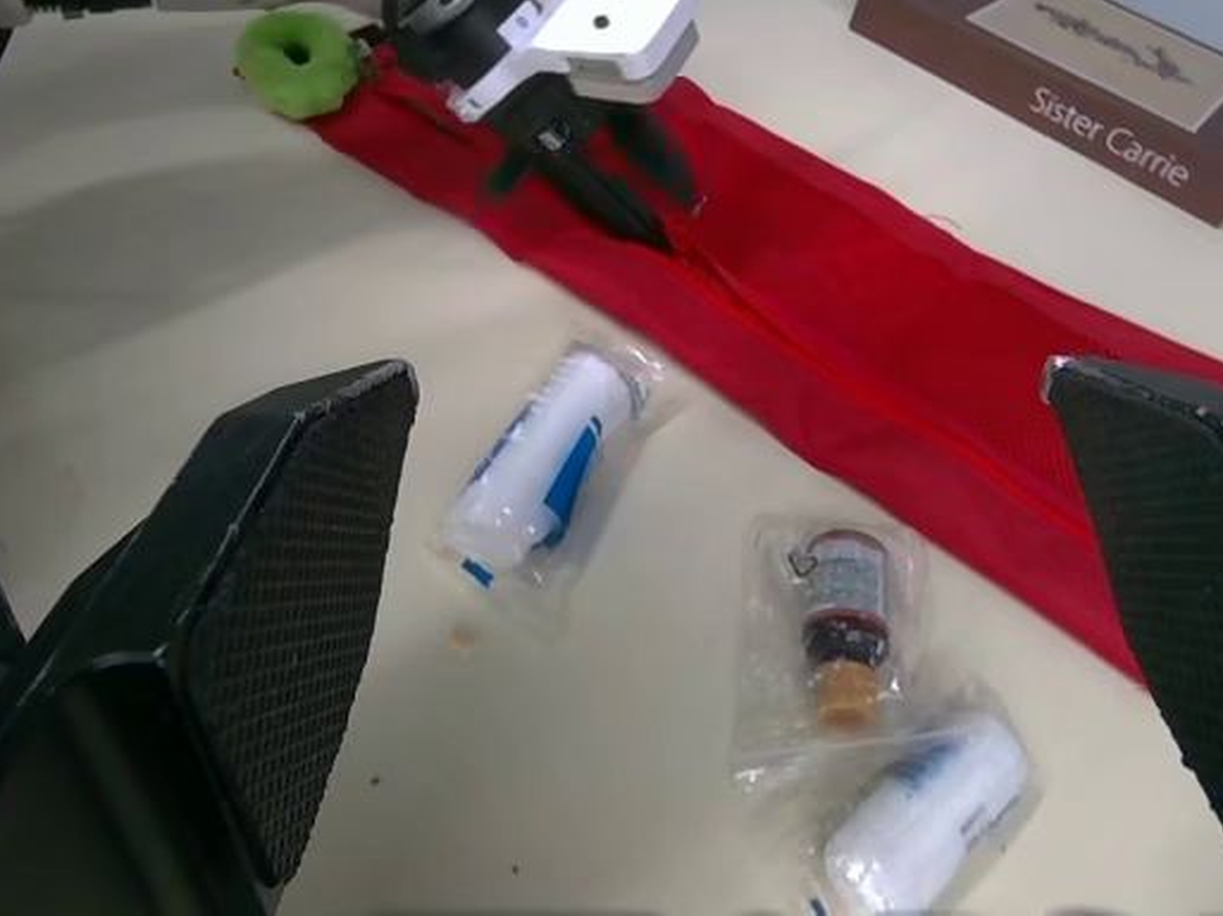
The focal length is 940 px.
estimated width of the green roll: 0.06 meters.
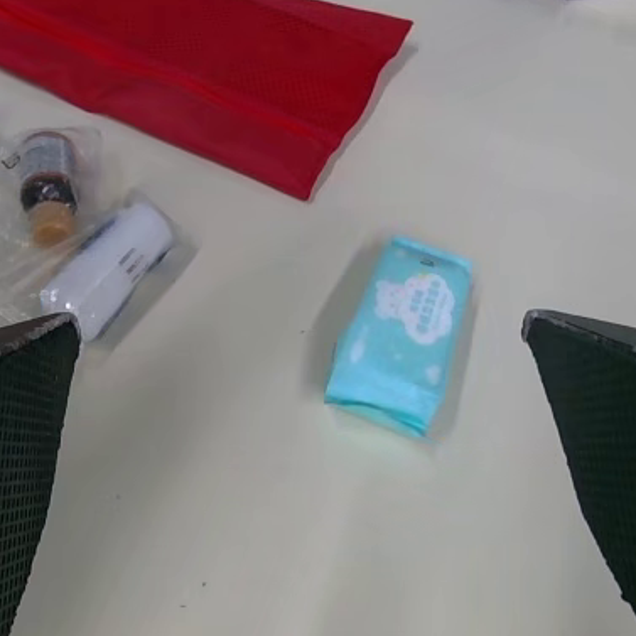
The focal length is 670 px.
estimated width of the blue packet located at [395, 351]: 0.04 meters.
